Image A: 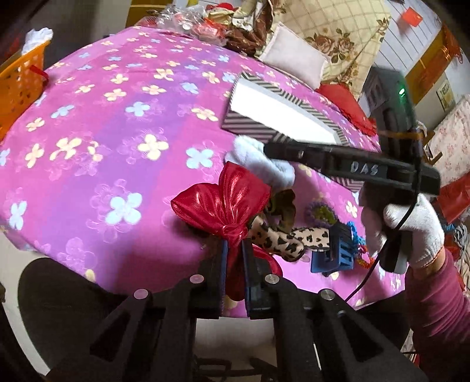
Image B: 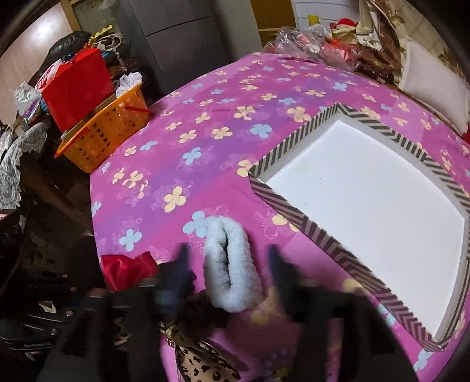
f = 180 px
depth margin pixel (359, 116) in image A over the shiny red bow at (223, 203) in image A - 61.5 cm
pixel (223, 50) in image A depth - 56.4 cm
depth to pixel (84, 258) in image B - 21.5 cm
